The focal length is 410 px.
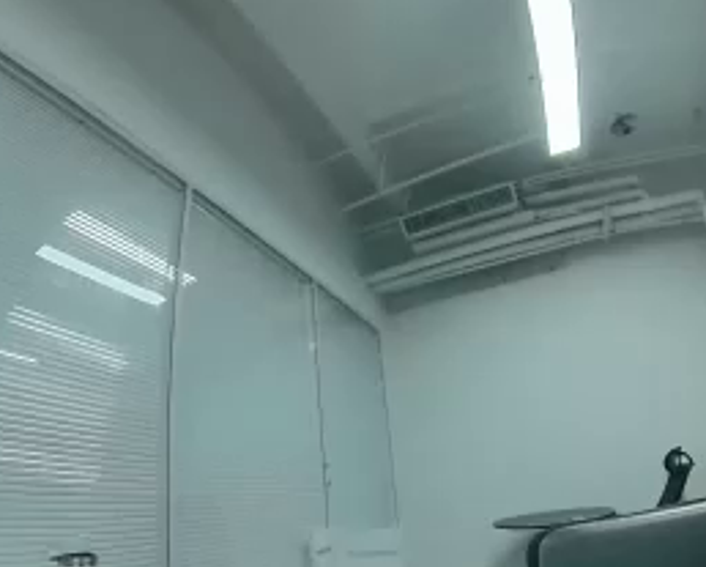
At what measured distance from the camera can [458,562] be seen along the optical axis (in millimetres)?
2624

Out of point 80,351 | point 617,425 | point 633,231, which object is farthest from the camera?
point 633,231

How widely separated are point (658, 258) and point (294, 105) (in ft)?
10.16

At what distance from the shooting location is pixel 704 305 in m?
2.76

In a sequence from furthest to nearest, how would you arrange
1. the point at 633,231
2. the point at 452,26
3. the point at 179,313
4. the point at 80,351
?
the point at 633,231, the point at 452,26, the point at 179,313, the point at 80,351

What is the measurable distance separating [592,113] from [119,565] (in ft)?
12.22

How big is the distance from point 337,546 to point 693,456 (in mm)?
2634

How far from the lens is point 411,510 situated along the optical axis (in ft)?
9.60

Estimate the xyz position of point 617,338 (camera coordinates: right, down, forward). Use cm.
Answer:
(208.5, 35.4, 295.2)

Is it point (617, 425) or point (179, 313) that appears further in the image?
point (617, 425)

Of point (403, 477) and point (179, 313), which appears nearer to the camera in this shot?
point (179, 313)

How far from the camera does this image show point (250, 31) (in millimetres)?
2430

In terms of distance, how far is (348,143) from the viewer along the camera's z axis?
313.7 cm

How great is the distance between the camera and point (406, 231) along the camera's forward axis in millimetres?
3344

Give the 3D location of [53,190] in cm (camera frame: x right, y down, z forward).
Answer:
(-101.2, -36.3, 124.7)

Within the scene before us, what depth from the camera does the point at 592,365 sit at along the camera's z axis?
2.94 meters

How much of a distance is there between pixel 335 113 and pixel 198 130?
1126 mm

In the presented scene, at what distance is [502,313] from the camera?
3.44 meters

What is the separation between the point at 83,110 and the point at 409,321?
296.3 cm

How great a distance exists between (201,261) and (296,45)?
1531 millimetres

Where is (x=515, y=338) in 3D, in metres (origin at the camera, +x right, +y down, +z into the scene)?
(1.353, 0.420, 3.291)

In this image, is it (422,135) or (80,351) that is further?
(422,135)

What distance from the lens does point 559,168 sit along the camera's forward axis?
3.24m
